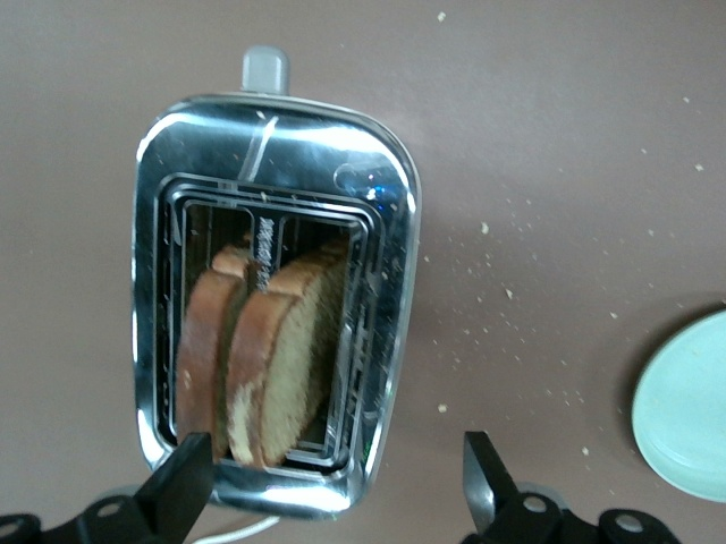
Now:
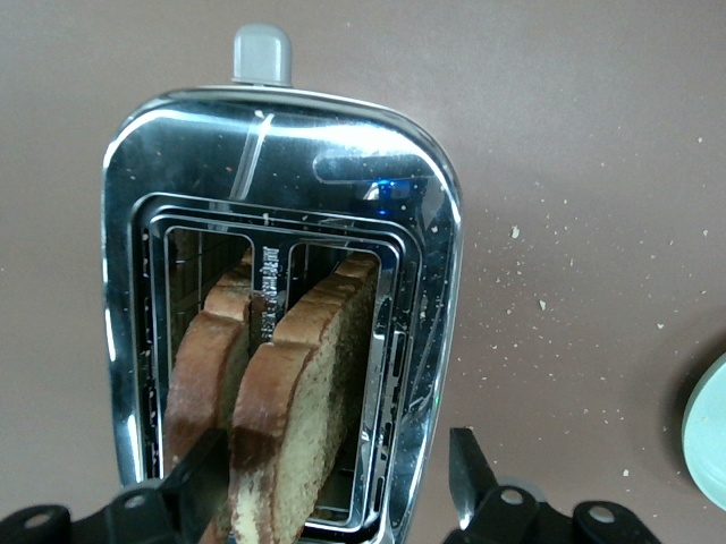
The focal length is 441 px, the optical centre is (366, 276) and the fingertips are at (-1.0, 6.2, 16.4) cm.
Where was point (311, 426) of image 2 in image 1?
[294, 365]
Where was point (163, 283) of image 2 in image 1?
[180, 248]
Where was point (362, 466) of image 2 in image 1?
[336, 405]
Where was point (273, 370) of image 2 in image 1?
[265, 308]
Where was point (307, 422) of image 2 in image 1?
[291, 360]
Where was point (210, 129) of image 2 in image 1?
[223, 126]
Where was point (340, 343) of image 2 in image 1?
[322, 304]
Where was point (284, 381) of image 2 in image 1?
[272, 317]
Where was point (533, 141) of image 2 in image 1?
[500, 148]
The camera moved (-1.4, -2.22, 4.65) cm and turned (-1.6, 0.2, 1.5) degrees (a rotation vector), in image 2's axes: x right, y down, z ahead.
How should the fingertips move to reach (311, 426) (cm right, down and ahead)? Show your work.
In image 1: (294, 365)
Lens distortion: small
Without the rotation = (294, 365) rotated by (1.6, -0.2, -1.5) degrees = (295, 354)
Shift in y = 354 - 426 = -72 px
Pixels from centre = 354 - 276 = 78 px
Depth = (focal length × move down - pixels from centre × move ahead) / shift = (441 × (-2.22) - 78 × 4.65) / (-72) = (-979.02 - 362.7) / (-72) = -1341.72 / (-72) = 18.6 cm
Right of the camera = (x - centre x) × depth / focal length = (311 - 366) × 18.6 / 441 = -2.3 cm
Down from the camera = (y - centre y) × depth / focal length = (426 - 276) × 18.6 / 441 = 6.3 cm
From the fingertips = (right, down, depth) - fingertips = (-2.3, 6.3, 18.6) - (-1.0, 6.2, 16.4) = (-1.3, 0.1, 2.2) cm
Between the fingers? no
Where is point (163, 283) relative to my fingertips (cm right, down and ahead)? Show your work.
In image 1: (180, 248)
Lens distortion: small
Without the rotation = (180, 248) rotated by (1.6, -0.2, -1.5) degrees = (177, 240)
Shift in y = 240 - 283 = -43 px
Pixels from centre = 240 - 276 = -36 px
Depth = (focal length × move down - pixels from centre × move ahead) / shift = (441 × (-2.22) - (-36) × 4.65) / (-43) = (-979.02 - (-167.4)) / (-43) = -811.62 / (-43) = 18.9 cm
Right of the camera = (x - centre x) × depth / focal length = (163 - 366) × 18.9 / 441 = -8.7 cm
Down from the camera = (y - centre y) × depth / focal length = (283 - 276) × 18.9 / 441 = 0.3 cm
From the fingertips = (right, down, depth) - fingertips = (-8.7, 0.3, 18.9) - (-1.0, 6.2, 16.4) = (-7.7, -5.9, 2.5) cm
Between the fingers? no
